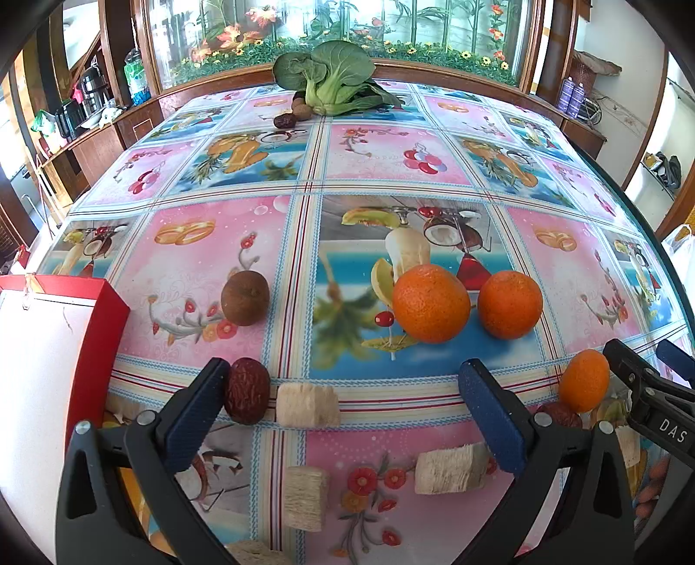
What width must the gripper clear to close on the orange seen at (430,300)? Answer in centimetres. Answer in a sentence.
A grasp on the orange seen at (430,300) requires a jaw opening of about 3.1 cm.
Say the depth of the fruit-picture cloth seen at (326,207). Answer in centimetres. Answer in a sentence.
The fruit-picture cloth seen at (326,207) sits 17.3 cm from the camera.
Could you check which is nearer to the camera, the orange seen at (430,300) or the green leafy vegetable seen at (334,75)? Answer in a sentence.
For the orange seen at (430,300) versus the green leafy vegetable seen at (334,75), closer to the camera is the orange.
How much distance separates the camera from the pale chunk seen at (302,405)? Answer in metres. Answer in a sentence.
Along the camera's viewing axis, the pale chunk seen at (302,405) is 0.083 m out.
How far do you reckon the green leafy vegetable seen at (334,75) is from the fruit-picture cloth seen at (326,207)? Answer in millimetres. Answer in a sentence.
Taking depth into account, the green leafy vegetable seen at (334,75) and the fruit-picture cloth seen at (326,207) are 206 mm apart.
